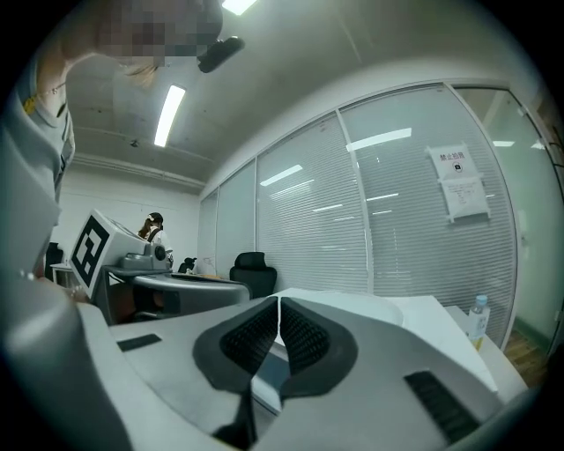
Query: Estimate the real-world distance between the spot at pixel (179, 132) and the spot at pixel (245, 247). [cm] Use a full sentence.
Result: Between the spot at pixel (179, 132) and the spot at pixel (245, 247), the distance is 257.6 cm.
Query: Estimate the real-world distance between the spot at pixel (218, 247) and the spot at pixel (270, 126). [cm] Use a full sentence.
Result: Between the spot at pixel (218, 247) and the spot at pixel (270, 126), the distance is 191.7 cm.
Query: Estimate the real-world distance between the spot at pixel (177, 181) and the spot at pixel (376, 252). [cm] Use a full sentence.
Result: Between the spot at pixel (177, 181) and the spot at pixel (376, 252), the distance is 338.6 cm.
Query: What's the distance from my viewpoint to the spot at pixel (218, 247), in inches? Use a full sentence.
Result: The distance between the lens and the spot at pixel (218, 247) is 77.6 in.
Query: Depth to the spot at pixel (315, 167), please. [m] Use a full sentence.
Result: The spot at pixel (315, 167) appears at a camera distance of 1.031 m.
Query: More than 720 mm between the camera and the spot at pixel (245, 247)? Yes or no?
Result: yes
